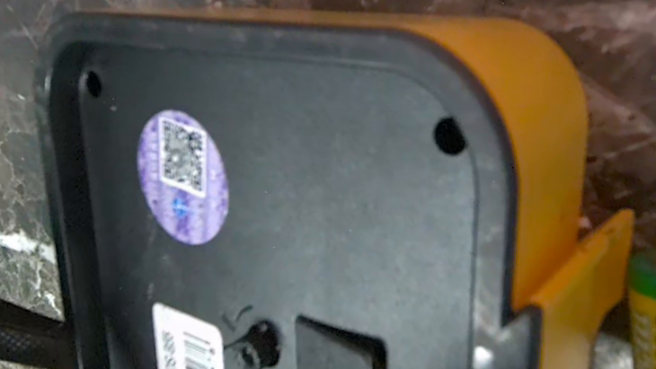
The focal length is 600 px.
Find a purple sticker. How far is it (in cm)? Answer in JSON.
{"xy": [183, 180], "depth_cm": 10.9}
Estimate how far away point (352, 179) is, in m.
0.089
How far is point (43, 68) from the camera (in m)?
0.115
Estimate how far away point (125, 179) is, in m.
0.117
